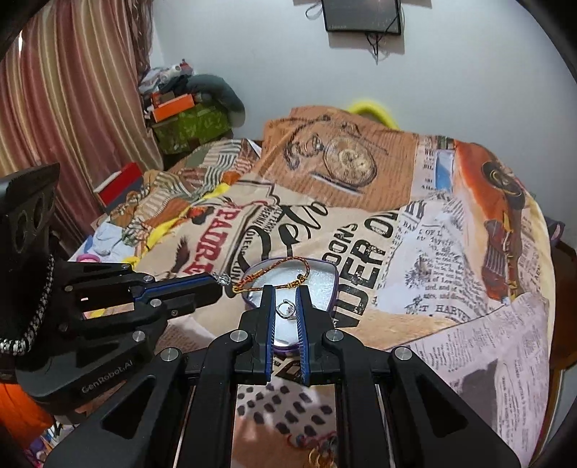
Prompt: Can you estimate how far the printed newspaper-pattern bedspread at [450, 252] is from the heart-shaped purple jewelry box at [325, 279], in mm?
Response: Approximately 179 mm

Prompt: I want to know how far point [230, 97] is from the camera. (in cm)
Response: Approximately 129.6 cm

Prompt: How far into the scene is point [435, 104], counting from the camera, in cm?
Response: Approximately 81.7 cm

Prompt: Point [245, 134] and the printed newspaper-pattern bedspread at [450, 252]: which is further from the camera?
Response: Point [245, 134]

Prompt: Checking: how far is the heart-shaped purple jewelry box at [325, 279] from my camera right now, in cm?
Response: Approximately 21.7 cm

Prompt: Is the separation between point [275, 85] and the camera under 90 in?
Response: Yes

